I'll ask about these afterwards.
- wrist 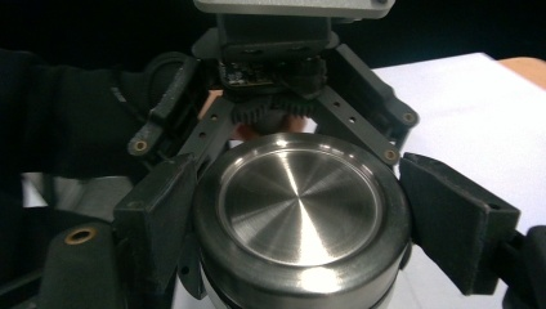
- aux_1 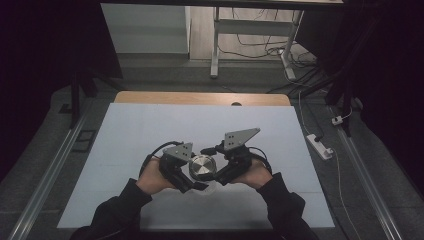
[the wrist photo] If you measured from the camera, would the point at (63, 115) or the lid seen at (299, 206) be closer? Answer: lid seen at (299, 206)
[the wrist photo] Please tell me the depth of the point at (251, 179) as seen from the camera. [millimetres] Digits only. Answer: 86
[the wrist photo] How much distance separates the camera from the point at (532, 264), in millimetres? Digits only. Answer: 55
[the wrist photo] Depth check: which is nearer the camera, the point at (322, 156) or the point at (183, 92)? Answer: point at (322, 156)
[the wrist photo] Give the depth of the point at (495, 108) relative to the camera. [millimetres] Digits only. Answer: 383
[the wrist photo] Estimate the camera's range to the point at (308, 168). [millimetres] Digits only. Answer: 88
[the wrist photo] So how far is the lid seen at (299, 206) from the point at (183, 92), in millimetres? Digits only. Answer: 77
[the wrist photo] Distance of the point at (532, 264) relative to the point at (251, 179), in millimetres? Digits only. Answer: 67
